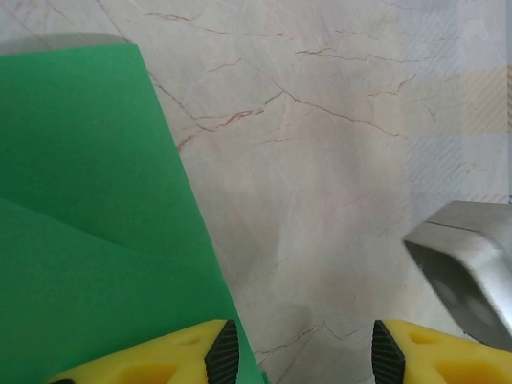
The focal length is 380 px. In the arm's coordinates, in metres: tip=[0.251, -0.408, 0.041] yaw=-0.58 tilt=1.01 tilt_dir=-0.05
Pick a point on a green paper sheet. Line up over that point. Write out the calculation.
Green paper sheet: at (109, 266)
Going straight down, the gripper lands at: (233, 319)
Offset right in the picture ≈ -0.037 m
Offset up in the picture ≈ 0.021 m
Picture right, in the arm's axes = (cos(yaw), sin(yaw)) = (cos(-0.58), sin(-0.58)) = (0.836, -0.548)
Picture up, in the arm's axes = (-sin(yaw), cos(yaw)) = (0.548, 0.836)
Move = offset right × picture right + offset up × picture up = -0.037 × (0.836, -0.548) + 0.021 × (0.548, 0.836) = (-0.019, 0.038) m
Target = tip + move = (0.251, -0.408) + (-0.019, 0.038) = (0.232, -0.370) m
Distance to move = √((-0.019)² + 0.038²) = 0.042 m
Lined up before the move (within 0.02 m)? 0.042 ≥ 0.02, so no
